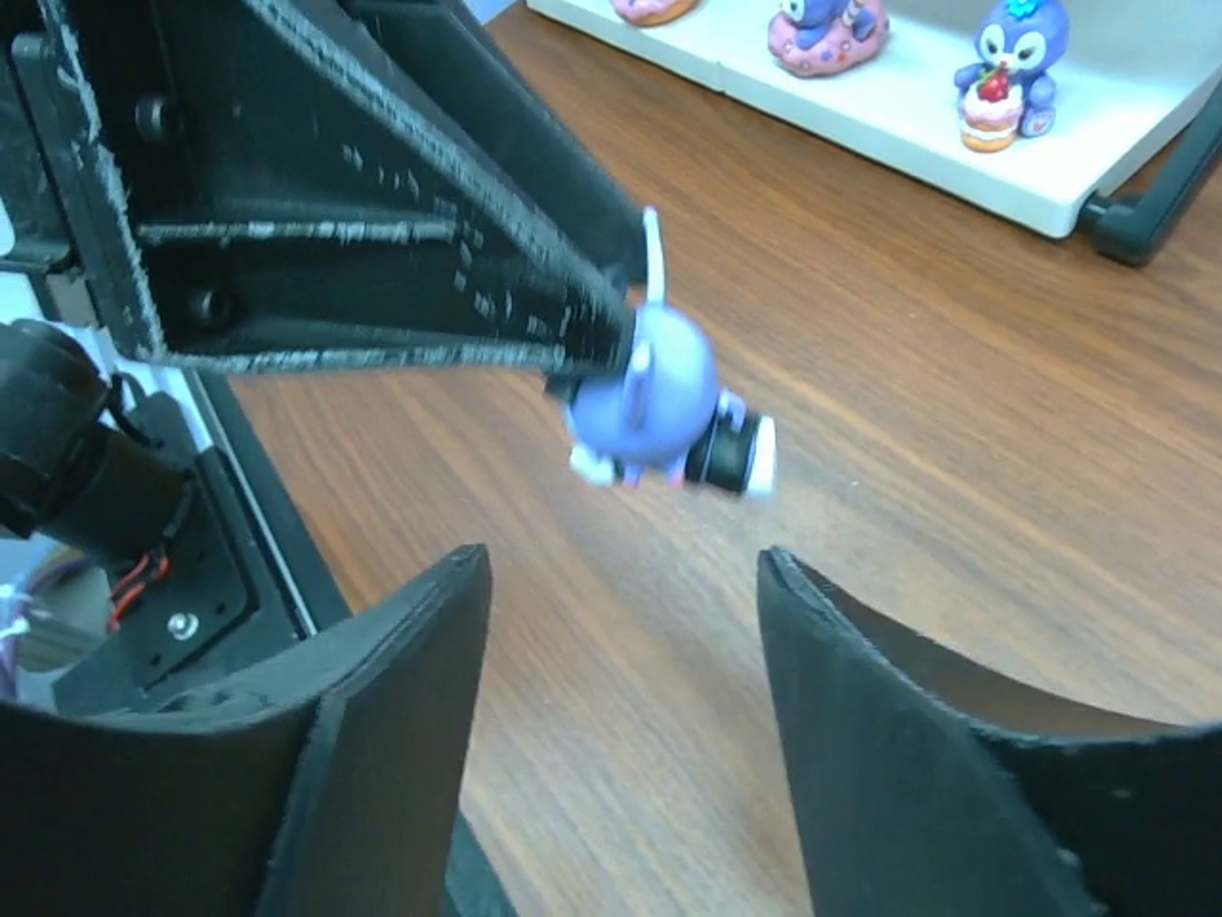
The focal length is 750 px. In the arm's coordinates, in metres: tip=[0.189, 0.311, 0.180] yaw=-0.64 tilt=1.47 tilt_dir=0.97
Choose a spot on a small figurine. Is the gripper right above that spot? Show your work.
Small figurine: at (1007, 90)
Going straight down, the gripper lands at: (756, 748)
Offset right in the picture ≈ 0.147 m
Offset up in the picture ≈ 0.256 m
Picture right, in the arm's axes = (cos(yaw), sin(yaw)) = (cos(-0.64), sin(-0.64)) = (0.802, -0.597)
Picture up, in the arm's axes = (-sin(yaw), cos(yaw)) = (0.597, 0.802)
Move = offset right × picture right + offset up × picture up = 0.147 × (0.802, -0.597) + 0.256 × (0.597, 0.802) = (0.271, 0.118) m
Target = tip + move = (0.189, 0.311) + (0.271, 0.118) = (0.460, 0.429) m
Length of the move = √(0.271² + 0.118²) = 0.296 m
Lined up (within 0.02 m)? 0.296 ≥ 0.02, so no
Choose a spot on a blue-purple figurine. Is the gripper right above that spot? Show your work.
Blue-purple figurine: at (663, 419)
Going straight down, the gripper lands at: (756, 748)
Offset right in the picture ≈ 0.013 m, ignoring height (the point only appears left of the landing spot because of the viewpoint)
Offset up in the picture ≈ 0.022 m
Picture right, in the arm's axes = (cos(yaw), sin(yaw)) = (cos(-0.64), sin(-0.64)) = (0.802, -0.597)
Picture up, in the arm's axes = (-sin(yaw), cos(yaw)) = (0.597, 0.802)
Move = offset right × picture right + offset up × picture up = 0.013 × (0.802, -0.597) + 0.022 × (0.597, 0.802) = (0.024, 0.010) m
Target = tip + move = (0.189, 0.311) + (0.024, 0.010) = (0.213, 0.321) m
Length of the move = √(0.024² + 0.010²) = 0.026 m
Lined up (within 0.02 m)? 0.026 ≥ 0.02, so no
